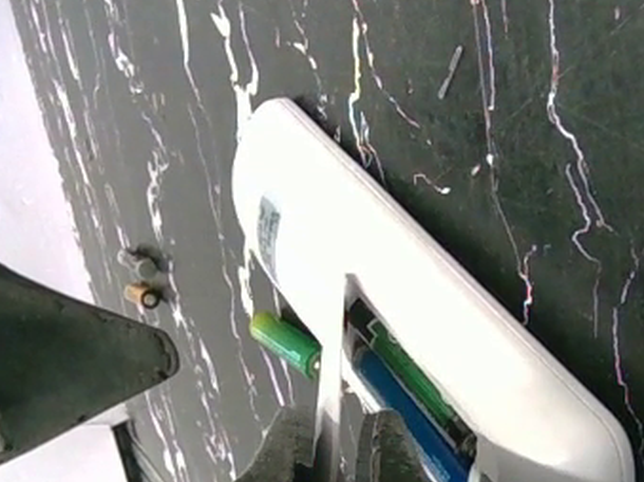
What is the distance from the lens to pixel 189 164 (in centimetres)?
32.6

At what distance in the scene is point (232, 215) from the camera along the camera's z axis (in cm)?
29.6

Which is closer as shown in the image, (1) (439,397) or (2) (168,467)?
(1) (439,397)

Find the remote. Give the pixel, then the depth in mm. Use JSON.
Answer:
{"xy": [473, 363], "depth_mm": 146}

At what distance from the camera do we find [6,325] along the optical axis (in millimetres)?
257

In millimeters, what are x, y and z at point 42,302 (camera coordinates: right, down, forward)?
(-83, 19, 253)

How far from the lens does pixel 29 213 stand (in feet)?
2.065

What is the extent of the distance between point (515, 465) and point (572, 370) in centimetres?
2.3

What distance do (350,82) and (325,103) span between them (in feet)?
0.053

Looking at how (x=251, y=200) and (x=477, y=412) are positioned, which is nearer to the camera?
(x=477, y=412)

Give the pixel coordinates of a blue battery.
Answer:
[415,410]

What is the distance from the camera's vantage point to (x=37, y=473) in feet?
2.166

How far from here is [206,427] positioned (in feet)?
1.385

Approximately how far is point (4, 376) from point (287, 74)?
0.127 m

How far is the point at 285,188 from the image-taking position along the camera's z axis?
0.198 m

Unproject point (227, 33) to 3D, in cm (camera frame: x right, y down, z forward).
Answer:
(-2.8, -6.1, 25.7)

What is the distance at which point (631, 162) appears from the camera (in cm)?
12.3

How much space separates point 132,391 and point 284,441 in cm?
13.6

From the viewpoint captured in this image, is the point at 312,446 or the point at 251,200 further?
the point at 251,200
